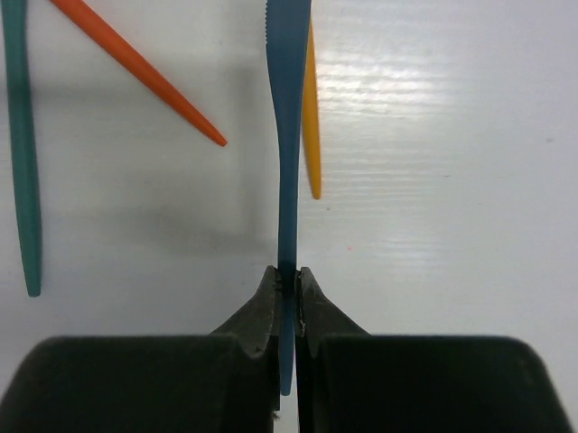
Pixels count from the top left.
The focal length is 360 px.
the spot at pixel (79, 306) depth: 177 millimeters
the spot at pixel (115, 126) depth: 154 millimeters
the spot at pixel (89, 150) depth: 156 millimeters
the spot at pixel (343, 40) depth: 154 millimeters
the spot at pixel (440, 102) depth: 168 millimeters
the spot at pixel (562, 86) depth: 172 millimeters
